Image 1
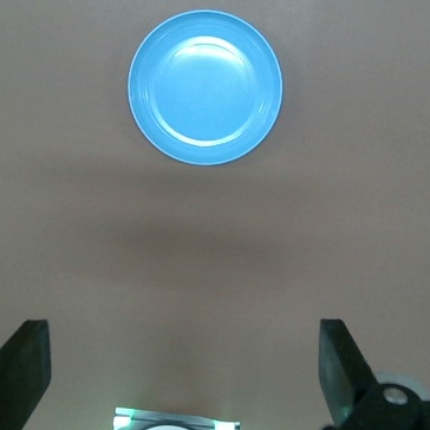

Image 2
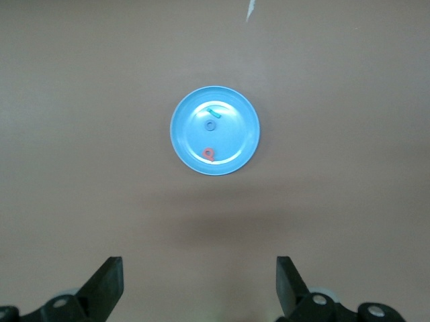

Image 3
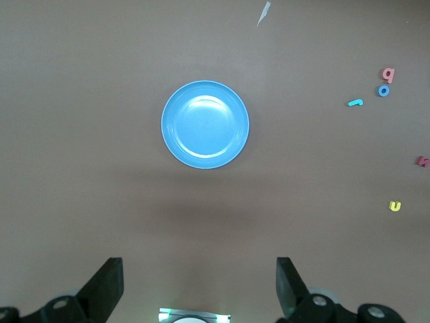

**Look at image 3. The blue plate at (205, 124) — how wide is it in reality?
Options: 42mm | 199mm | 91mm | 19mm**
199mm

